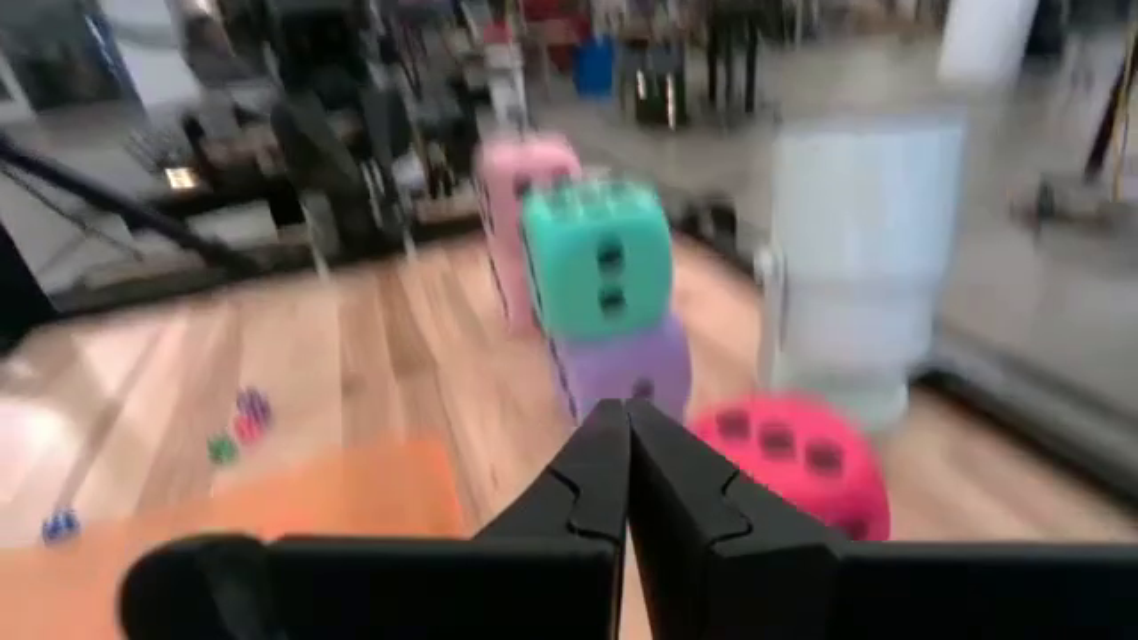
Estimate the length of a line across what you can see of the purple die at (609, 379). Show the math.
Physical size ≈ 9.0 cm
Endpoints: (560, 389), (691, 365)
Size in pixels = √((691 − 560)² + (389 − 365)²) = 133 px
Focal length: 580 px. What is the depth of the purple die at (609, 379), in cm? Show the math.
Distance = focal length × physical size / size in pixels = 580 × 9.0 / 133 = 39.2 cm
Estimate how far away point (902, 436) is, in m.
0.381
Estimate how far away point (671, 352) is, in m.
0.374
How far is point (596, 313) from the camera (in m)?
0.346
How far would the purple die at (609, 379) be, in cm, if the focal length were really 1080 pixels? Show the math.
Distance = focal length × physical size / size in pixels = 1080 × 9.0 / 133 = 73.1 cm
